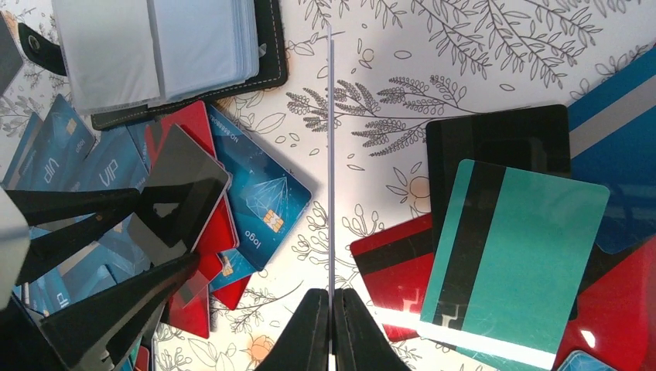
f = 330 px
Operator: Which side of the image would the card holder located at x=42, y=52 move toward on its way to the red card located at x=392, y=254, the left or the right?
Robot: Right
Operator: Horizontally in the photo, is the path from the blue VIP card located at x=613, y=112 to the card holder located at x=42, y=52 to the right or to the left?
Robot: Left
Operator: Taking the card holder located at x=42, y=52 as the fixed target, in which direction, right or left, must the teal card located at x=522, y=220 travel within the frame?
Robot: Left
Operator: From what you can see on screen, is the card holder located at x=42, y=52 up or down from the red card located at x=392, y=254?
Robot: Up
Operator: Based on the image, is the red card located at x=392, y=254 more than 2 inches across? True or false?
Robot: False
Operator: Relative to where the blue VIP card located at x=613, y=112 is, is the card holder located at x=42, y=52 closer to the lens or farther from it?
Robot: Farther
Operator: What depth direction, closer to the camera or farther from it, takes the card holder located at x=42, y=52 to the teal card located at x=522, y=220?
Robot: Closer
